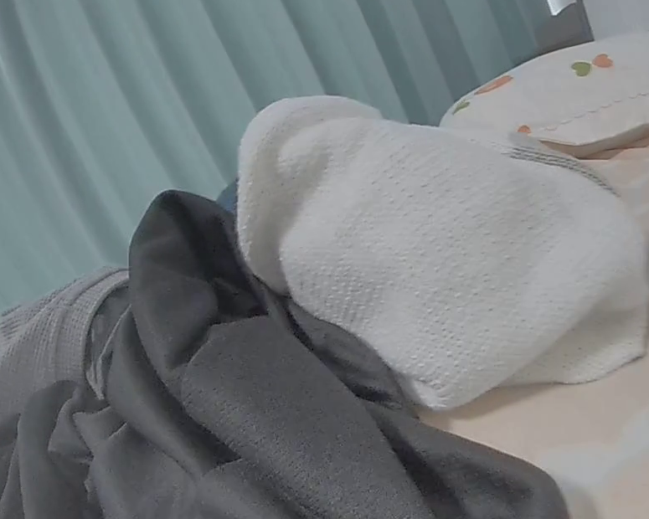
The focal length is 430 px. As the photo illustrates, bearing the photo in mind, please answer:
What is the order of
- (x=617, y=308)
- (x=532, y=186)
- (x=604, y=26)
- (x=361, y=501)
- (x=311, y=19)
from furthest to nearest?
(x=311, y=19)
(x=604, y=26)
(x=532, y=186)
(x=617, y=308)
(x=361, y=501)

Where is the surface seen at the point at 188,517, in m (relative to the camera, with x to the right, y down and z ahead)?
(-0.049, 0.076, 0.126)

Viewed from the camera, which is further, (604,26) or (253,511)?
(604,26)

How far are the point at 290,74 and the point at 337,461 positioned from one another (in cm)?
142.2

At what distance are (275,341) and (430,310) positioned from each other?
4.8cm

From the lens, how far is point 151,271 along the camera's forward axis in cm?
17.3

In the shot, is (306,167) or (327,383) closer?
(327,383)

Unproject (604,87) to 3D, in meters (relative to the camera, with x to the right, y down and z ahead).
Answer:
(0.261, -0.193, 0.381)

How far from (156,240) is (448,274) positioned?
0.382 ft

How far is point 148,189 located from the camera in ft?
5.22

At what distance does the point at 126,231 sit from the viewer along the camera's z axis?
165.9cm

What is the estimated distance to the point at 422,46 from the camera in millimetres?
1292

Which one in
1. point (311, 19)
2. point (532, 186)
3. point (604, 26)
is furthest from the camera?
point (311, 19)

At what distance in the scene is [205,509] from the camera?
113 millimetres

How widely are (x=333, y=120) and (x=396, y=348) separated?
3.21 inches

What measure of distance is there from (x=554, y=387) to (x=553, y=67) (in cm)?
43.3

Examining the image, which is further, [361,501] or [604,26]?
[604,26]

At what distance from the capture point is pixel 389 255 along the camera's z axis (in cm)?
13.5

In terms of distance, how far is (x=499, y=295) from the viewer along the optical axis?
0.12 meters

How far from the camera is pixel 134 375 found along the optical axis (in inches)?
6.66

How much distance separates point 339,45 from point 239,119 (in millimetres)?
374

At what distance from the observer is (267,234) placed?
0.17 metres

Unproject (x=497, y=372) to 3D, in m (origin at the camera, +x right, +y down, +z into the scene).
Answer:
(0.050, 0.032, 0.118)
